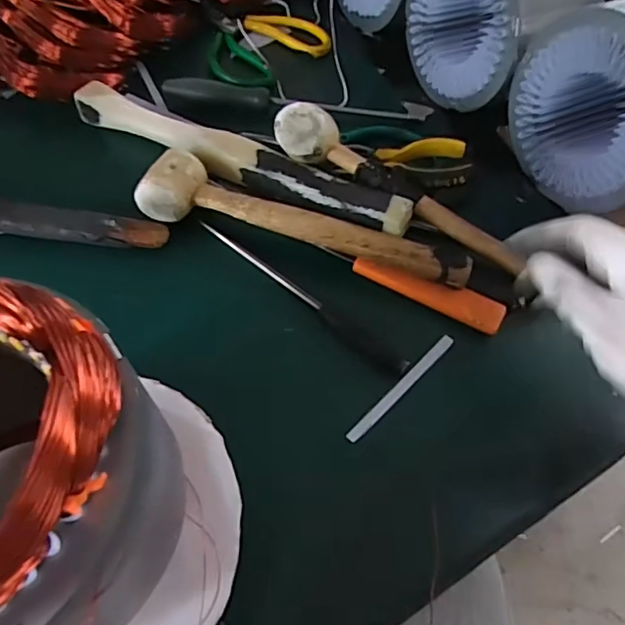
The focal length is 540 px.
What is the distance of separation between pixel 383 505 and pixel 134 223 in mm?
290

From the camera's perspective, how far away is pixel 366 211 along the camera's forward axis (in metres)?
0.424

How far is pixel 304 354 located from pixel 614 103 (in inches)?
12.00

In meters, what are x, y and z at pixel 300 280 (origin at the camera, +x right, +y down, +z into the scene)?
(-0.010, -0.025, 0.426)

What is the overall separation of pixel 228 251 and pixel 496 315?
0.215 metres

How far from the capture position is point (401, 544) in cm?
37.0

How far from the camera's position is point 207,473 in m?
0.334

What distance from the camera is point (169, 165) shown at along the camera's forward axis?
43.5 cm

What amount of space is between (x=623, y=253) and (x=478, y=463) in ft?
0.557

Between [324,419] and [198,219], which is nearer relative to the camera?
[324,419]

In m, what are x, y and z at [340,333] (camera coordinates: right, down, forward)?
(0.021, 0.016, 0.411)

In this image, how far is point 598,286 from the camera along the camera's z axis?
287 mm

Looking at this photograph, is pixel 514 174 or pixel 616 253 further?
pixel 514 174

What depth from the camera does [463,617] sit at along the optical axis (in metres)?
0.488

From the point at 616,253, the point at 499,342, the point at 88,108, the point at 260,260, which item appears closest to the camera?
the point at 616,253

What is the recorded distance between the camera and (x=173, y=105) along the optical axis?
0.546 metres

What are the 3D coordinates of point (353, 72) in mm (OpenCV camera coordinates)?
(45, -265, 599)

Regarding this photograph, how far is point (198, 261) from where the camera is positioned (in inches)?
17.13

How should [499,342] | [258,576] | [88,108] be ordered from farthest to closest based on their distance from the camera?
[88,108] > [499,342] > [258,576]

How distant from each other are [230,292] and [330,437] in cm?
13.4

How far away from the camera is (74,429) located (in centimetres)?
18.4

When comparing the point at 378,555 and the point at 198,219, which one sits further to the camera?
the point at 198,219

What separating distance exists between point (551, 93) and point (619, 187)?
0.327ft
